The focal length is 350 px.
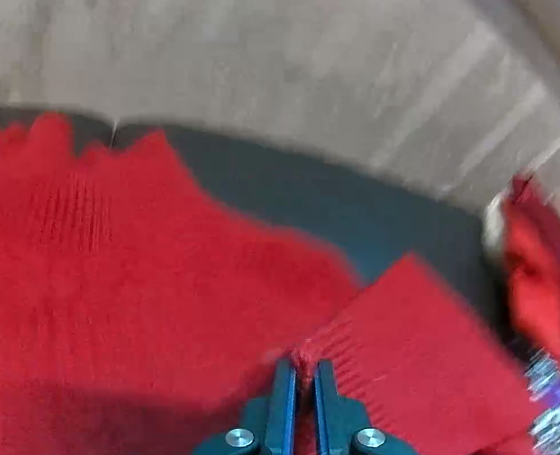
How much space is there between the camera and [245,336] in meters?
0.14

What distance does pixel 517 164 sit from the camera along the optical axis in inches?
22.92

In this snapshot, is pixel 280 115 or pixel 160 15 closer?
pixel 160 15

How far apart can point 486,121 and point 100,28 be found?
22.59 inches

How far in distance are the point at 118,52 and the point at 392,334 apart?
0.41m

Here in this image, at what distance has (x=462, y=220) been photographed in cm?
40.3

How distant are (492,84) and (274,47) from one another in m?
0.33

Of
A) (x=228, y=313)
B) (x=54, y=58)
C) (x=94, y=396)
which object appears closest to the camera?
(x=94, y=396)

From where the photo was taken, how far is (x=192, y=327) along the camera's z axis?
0.422 feet

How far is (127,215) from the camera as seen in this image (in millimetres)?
148

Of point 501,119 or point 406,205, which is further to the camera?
point 501,119

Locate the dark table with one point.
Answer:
[311,196]

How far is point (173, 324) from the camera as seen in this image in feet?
0.41

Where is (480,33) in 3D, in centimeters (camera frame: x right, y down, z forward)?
(26.3, -27.8, 37.3)

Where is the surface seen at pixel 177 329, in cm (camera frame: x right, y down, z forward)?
(-3.9, 3.8, 12.6)

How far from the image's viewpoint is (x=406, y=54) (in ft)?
1.32

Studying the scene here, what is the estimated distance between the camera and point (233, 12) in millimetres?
342

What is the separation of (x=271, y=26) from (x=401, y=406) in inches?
15.44
